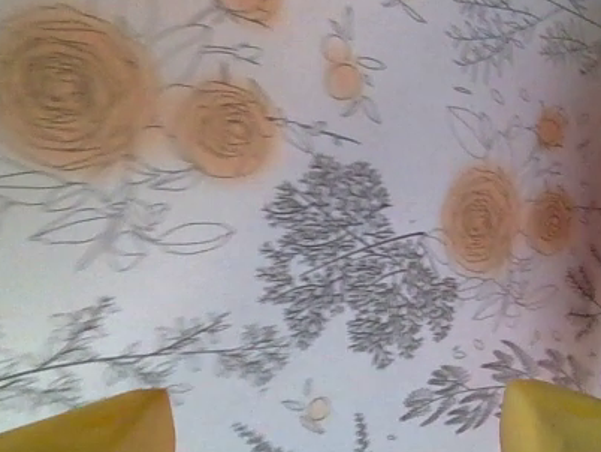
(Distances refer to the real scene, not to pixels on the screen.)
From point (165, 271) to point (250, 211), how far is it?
0.029 meters

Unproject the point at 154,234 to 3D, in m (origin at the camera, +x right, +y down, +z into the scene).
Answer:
(-0.038, 0.002, 0.154)

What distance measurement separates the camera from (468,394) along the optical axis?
21.9 cm

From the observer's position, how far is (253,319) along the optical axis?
0.171 m

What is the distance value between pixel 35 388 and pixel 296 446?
0.079m

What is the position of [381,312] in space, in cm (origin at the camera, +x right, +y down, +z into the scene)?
(2.7, 2.8, 19.5)

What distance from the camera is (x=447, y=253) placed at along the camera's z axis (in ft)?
0.684

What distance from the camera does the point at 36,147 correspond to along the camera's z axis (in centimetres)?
13.8

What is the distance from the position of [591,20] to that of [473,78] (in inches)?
3.15

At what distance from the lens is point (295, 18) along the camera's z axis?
0.171 metres

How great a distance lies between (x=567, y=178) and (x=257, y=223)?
5.76 inches

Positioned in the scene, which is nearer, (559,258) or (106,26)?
(106,26)

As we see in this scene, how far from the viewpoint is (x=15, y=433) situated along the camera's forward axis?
7.9 centimetres

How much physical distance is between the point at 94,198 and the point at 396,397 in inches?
4.71

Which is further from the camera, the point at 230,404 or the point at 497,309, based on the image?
the point at 497,309

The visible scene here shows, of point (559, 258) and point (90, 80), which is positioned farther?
point (559, 258)

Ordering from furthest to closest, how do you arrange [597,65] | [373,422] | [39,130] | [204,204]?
[597,65], [373,422], [204,204], [39,130]

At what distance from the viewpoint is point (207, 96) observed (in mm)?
159

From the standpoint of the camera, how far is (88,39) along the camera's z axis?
14.2cm

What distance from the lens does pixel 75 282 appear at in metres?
0.145

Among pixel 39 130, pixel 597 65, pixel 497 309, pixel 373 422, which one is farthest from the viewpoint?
pixel 597 65

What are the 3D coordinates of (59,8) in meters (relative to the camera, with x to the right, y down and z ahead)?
(-0.057, -0.052, 0.138)

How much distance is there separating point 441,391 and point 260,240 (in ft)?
0.307
